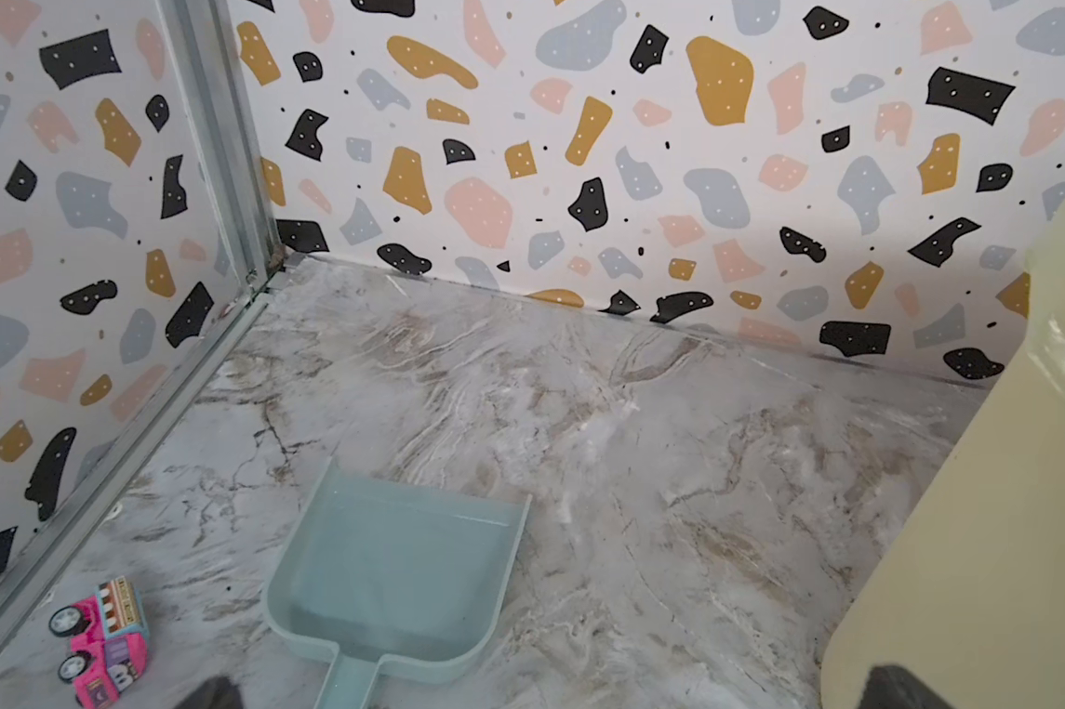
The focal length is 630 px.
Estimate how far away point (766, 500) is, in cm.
41.2
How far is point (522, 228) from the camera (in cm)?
52.4
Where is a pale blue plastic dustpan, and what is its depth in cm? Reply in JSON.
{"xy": [385, 593], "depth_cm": 34.4}
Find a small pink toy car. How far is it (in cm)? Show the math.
Position in the image: (106, 623)
Edge pixels: (78, 601), (128, 686)
Apparent size = √((128 − 78)² + (686 − 601)²) = 99 px
True size ≈ 4.5 cm
Depth = focal length × true size ÷ apparent size = 630 × 4.5 ÷ 99 = 28.6 cm
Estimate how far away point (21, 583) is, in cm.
35.4
